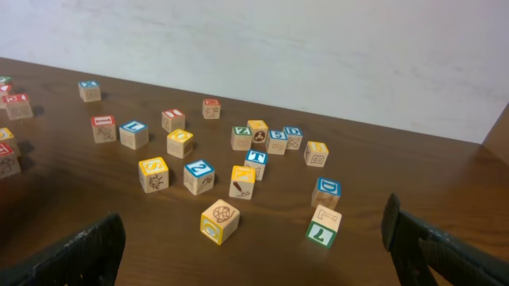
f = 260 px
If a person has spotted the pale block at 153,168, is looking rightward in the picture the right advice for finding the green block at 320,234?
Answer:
yes
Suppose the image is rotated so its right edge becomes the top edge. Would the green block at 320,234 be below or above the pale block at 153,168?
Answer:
above
